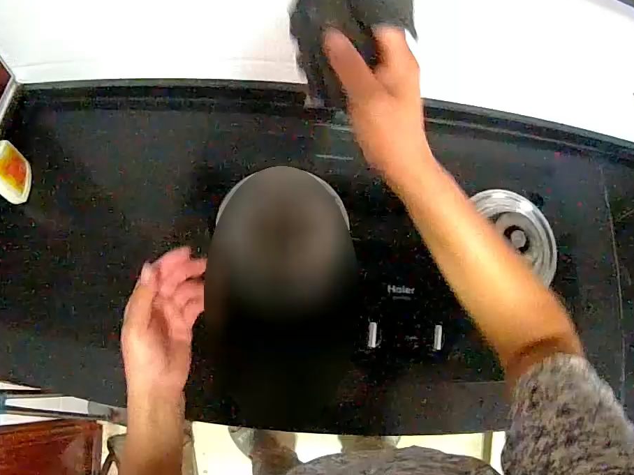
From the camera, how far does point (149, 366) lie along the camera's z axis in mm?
341

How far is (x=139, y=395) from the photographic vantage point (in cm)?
33.9

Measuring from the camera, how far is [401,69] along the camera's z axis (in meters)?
0.28

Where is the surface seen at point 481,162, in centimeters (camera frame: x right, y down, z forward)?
(35.3, -15.9, 86.1)

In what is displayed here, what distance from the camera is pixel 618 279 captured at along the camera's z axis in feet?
2.48

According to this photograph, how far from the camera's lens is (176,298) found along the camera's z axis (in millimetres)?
415

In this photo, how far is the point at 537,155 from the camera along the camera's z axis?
826 mm

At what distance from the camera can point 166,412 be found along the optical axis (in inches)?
13.59

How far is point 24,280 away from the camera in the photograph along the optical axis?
672 millimetres

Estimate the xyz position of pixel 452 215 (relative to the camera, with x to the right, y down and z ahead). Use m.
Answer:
(0.103, -0.017, 0.314)

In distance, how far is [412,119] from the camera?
294 millimetres
